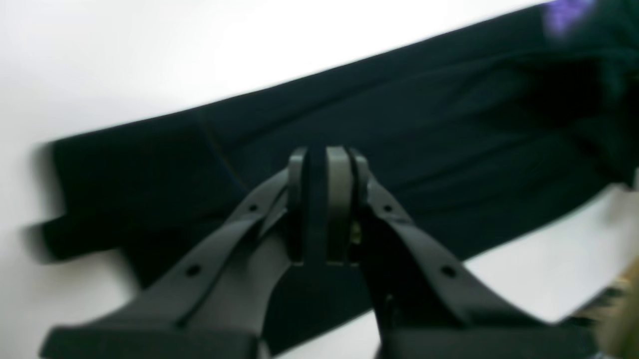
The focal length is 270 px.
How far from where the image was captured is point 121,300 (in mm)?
189

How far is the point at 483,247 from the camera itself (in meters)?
0.25

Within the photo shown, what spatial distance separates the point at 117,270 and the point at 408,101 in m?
0.26

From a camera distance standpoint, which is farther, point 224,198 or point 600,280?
point 600,280

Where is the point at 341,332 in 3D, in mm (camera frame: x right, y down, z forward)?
(13, 123, 221)

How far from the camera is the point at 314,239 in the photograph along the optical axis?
0.707 feet

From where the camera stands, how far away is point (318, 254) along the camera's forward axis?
216 mm

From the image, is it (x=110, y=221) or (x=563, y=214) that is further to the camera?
(x=563, y=214)

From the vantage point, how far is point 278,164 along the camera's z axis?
213 millimetres

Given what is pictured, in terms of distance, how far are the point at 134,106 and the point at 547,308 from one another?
0.41 meters

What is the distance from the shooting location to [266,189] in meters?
0.10

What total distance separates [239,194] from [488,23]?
269 mm

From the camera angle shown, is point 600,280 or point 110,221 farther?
point 600,280

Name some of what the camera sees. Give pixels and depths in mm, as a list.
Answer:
- t-shirt (450, 130): 244 mm

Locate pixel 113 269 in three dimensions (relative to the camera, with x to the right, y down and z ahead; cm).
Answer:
(-14.9, 6.2, 18.9)

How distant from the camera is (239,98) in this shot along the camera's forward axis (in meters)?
0.21

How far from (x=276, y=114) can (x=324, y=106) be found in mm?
39

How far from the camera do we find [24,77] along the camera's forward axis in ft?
0.59
